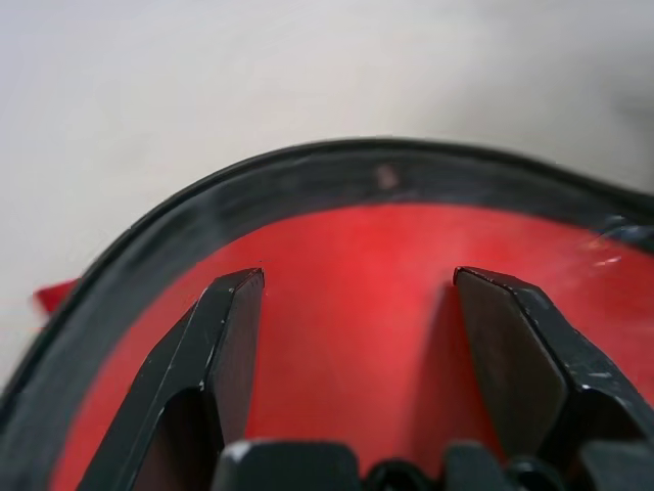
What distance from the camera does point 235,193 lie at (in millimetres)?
122

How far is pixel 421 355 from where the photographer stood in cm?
9.8

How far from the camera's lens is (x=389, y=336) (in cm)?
10.1

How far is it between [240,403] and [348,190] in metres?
0.07

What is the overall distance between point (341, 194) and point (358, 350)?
49mm

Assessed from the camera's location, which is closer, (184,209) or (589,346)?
(589,346)

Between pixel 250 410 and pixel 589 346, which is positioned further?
pixel 250 410

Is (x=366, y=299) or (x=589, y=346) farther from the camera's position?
(x=366, y=299)

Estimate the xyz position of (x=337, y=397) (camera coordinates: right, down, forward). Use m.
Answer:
(0.003, 0.035, 0.093)

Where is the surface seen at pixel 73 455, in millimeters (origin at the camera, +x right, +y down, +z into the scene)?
(-54, 45, 85)

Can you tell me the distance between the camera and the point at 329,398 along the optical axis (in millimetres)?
93

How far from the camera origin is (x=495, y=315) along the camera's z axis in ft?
0.27

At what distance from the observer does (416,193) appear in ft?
0.41

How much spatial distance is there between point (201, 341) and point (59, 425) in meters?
0.05

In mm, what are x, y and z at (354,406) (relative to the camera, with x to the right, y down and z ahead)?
(6, 36, 92)

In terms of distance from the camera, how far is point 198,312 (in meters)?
0.07

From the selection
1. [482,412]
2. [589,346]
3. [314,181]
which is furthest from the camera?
[314,181]

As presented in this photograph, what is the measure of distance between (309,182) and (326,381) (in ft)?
0.20

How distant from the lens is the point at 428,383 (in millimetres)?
95

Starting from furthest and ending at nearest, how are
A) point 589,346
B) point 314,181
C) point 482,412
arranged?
point 314,181, point 482,412, point 589,346

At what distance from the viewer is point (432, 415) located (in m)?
0.09

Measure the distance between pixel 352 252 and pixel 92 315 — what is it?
0.228 feet

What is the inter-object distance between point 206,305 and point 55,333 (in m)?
0.05
